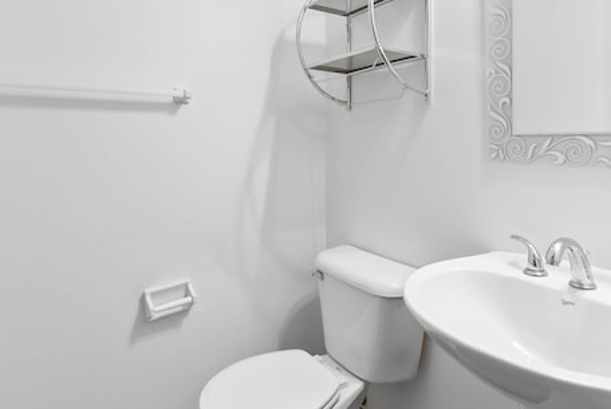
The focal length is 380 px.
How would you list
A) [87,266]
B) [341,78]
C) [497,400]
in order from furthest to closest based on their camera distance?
[341,78] > [87,266] > [497,400]

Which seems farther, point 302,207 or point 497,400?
point 302,207

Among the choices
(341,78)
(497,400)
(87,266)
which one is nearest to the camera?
(497,400)

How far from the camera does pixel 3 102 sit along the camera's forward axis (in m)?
1.08

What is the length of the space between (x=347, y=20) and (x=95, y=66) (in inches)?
36.1

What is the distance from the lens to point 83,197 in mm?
1211

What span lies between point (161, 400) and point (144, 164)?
2.72 ft

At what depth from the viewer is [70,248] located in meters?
1.21

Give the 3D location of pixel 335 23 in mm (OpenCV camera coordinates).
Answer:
(126, -749, 1557)

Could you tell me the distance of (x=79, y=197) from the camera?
47.4 inches

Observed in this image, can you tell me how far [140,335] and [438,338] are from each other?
1.07 m

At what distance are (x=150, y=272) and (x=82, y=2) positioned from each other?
0.87 m

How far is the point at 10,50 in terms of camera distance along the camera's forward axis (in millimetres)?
1082

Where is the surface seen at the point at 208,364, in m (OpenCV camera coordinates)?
(-0.36, 0.60, 1.48)

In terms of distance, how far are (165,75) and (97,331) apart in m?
0.86

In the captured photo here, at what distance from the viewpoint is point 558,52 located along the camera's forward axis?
86 centimetres

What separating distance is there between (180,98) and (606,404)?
51.5 inches

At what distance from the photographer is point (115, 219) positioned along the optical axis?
1266mm

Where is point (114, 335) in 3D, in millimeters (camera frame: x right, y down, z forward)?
(-620, 426, 1296)

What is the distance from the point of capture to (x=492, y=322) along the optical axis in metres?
0.84

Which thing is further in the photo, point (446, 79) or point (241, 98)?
point (241, 98)

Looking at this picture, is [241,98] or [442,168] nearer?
[442,168]

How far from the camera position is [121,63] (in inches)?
48.5
